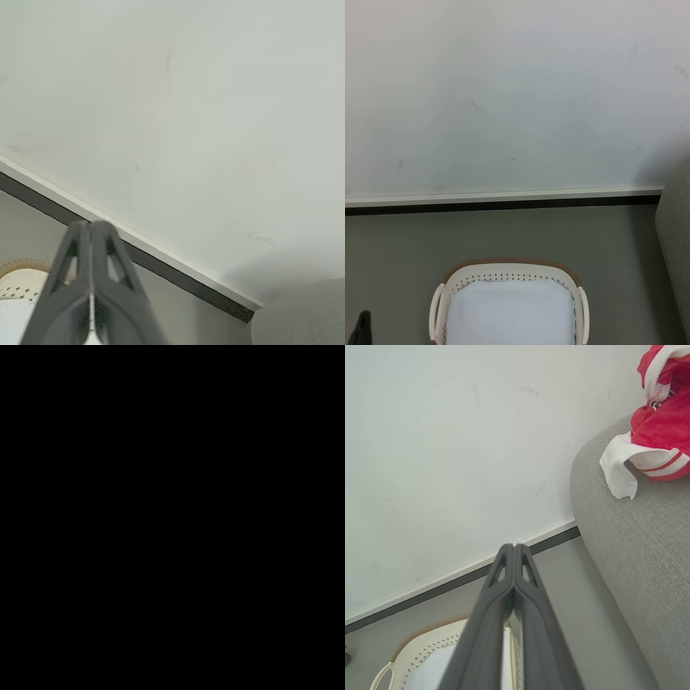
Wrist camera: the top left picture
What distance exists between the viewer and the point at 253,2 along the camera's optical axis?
547 millimetres

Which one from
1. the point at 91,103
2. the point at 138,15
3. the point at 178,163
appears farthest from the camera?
the point at 178,163

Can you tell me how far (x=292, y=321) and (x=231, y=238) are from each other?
18.3 centimetres

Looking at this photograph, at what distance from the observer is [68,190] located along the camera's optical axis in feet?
2.31

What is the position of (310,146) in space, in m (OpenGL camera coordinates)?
(0.216, 0.039, -0.679)

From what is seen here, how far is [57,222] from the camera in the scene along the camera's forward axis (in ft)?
2.43

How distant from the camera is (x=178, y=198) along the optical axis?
72.8cm

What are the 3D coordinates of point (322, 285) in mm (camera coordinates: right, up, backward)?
(251, -195, -707)

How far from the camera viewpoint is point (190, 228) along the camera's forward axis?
0.77m

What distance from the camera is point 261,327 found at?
72.6 cm

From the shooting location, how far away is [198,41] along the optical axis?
0.57 m

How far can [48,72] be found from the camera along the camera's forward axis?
0.57m

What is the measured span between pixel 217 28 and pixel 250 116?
0.15 m

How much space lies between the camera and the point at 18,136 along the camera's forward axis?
634mm

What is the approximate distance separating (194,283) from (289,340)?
0.24 metres

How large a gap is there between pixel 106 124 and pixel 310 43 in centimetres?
30.9

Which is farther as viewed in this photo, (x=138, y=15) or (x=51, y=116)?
(x=51, y=116)

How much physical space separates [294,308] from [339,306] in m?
0.07

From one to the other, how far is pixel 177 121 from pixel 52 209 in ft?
0.97

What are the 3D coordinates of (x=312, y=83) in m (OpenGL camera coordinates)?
(0.196, 0.126, -0.617)

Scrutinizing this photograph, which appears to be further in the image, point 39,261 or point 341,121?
point 341,121

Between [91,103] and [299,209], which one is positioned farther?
[299,209]

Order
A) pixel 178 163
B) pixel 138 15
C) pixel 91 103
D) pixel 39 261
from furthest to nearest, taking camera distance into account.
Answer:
pixel 178 163
pixel 91 103
pixel 138 15
pixel 39 261
